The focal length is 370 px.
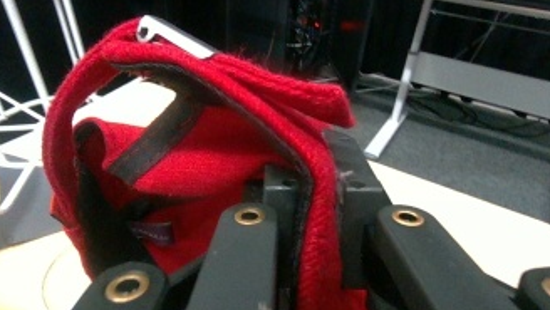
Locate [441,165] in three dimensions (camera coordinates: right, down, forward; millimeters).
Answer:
(735, 43, 1610)

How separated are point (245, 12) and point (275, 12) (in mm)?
138

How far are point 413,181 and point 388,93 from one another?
5.458 ft

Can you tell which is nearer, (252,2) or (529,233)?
(529,233)

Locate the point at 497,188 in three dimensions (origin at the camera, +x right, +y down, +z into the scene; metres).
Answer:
(0.913, 0.137, 1.503)

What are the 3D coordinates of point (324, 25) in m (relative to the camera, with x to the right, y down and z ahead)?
(0.280, -0.731, 2.038)

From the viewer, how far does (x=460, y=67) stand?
1.59 m

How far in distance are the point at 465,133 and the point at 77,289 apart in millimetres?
1877

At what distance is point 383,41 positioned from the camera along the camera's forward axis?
81.52 inches

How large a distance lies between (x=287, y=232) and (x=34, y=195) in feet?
1.59

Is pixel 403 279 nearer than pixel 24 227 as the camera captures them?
Yes

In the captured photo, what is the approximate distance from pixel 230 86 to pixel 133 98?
72.1 cm

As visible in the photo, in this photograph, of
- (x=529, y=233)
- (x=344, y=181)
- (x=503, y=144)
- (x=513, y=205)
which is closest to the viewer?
(x=344, y=181)

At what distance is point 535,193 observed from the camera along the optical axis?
58.82 inches

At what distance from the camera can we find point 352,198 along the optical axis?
0.08m

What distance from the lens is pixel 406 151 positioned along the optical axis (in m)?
1.67

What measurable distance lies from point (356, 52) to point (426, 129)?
0.53 metres

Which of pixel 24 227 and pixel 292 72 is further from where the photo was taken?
pixel 292 72

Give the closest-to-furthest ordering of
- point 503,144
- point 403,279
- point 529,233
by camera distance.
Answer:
point 403,279 < point 529,233 < point 503,144

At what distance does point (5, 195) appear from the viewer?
0.48m

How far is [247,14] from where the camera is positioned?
5.375ft

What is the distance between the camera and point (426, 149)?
5.570ft

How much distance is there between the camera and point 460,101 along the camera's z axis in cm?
206.1
